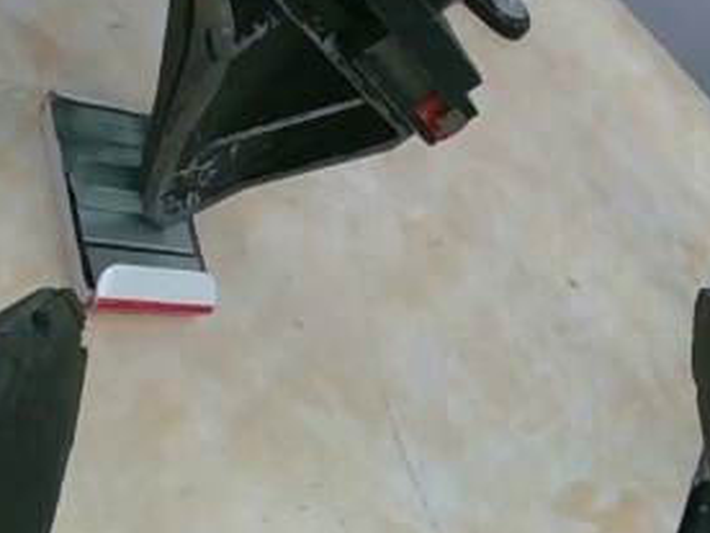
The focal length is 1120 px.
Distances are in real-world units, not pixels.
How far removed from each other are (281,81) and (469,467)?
6.01 inches

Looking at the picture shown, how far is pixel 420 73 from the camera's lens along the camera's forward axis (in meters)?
0.27

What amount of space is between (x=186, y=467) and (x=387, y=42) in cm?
12.5

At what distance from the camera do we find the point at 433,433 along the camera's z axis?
1.205ft

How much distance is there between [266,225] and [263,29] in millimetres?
121

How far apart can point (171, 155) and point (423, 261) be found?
0.459 feet

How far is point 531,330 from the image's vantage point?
43.3 centimetres

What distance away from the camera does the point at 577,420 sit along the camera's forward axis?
1.378ft

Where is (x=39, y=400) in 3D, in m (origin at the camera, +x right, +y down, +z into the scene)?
(-0.037, 0.015, 0.132)

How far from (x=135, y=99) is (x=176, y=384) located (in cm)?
10.3

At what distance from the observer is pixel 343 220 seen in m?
0.40

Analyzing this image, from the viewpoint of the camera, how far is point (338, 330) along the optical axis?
0.36 metres

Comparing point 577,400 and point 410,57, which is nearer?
point 410,57

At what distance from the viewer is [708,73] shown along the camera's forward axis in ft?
2.52

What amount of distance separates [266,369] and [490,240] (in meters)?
0.15

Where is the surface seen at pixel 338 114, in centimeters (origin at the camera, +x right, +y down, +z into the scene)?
(-0.4, -4.1, 30.0)

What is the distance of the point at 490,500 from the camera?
0.37 meters

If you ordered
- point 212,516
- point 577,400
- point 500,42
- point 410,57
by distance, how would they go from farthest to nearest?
point 500,42 > point 577,400 > point 212,516 > point 410,57

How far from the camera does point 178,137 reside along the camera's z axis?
29.2cm

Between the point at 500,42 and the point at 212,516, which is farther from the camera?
the point at 500,42

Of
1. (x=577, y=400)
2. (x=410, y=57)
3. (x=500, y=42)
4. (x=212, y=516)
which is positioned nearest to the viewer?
(x=410, y=57)

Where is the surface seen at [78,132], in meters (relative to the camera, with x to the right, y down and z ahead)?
(-0.081, -0.040, 0.327)
